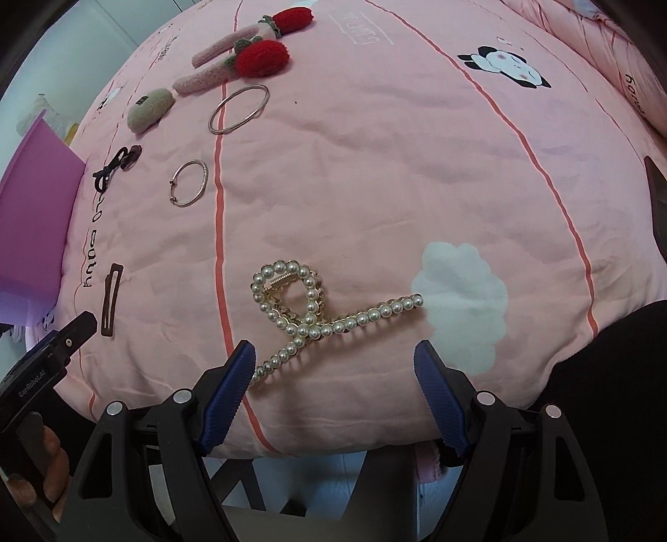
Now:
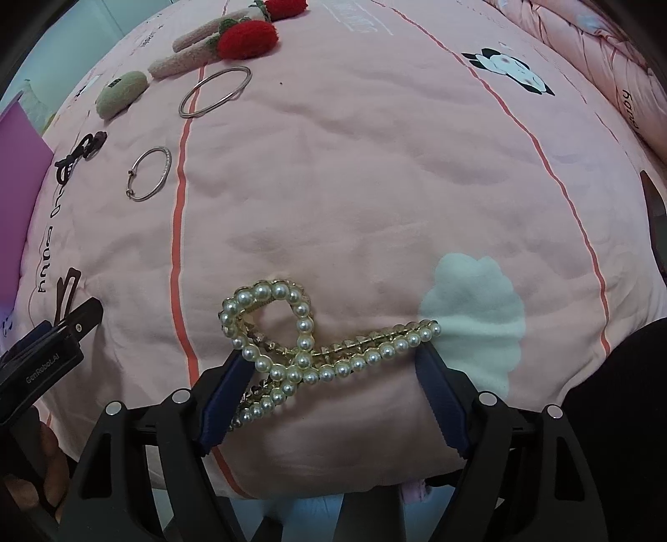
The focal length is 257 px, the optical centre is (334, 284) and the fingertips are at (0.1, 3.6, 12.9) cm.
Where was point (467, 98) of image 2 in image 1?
[460, 102]
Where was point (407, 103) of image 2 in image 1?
[405, 114]
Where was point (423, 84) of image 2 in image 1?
[421, 93]
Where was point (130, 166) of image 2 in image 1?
[170, 176]
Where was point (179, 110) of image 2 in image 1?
[209, 126]
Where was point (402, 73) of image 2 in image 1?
[401, 85]
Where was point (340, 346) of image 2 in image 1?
[347, 315]
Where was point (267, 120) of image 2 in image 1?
[287, 137]
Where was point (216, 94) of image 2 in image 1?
[240, 112]
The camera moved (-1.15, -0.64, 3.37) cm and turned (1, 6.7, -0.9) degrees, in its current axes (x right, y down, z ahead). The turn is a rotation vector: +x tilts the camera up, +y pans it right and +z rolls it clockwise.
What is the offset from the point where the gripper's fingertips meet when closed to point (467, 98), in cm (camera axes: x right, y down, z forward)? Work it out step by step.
Same point in image 1: (460, 102)
Lens distortion: too large to triangulate
Estimated depth ≈ 13.6 cm
Right of the camera ≈ 10.1 cm
Down from the camera ≈ -14.1 cm
From the fingertips = (right, down, depth) − fingertips = (10.1, -14.1, 13.6) − (0.1, 3.6, 12.9) = (10.0, -17.7, 0.7) cm
If I closed now, would that point be between the fingertips? no
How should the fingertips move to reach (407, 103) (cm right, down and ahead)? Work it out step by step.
Same point in image 1: (405, 114)
Lens distortion: large, but it has little effect on this depth
Corrected for the turn = (405, 114) rotated by (-1, -6.7, 0.9) degrees = (375, 125)
Disparity in x = 375 − 407 = -32 px
Pixels from centre = 375 − 334 = 41 px
Depth = (focal length × move right − pixels from centre × move ahead) ÷ disparity = (257 × (-1.15) − 41 × 3.37) ÷ (-32) = (-295.55 − 138.17) ÷ (-32) = -433.72 ÷ (-32) = 13.6 cm
Right of the camera ≈ 4.9 cm
Down from the camera ≈ -12.2 cm
From the fingertips = (right, down, depth) − fingertips = (4.9, -12.2, 13.6) − (0.1, 3.6, 12.9) = (4.8, -15.8, 0.7) cm
If I closed now, would that point be between the fingertips? no
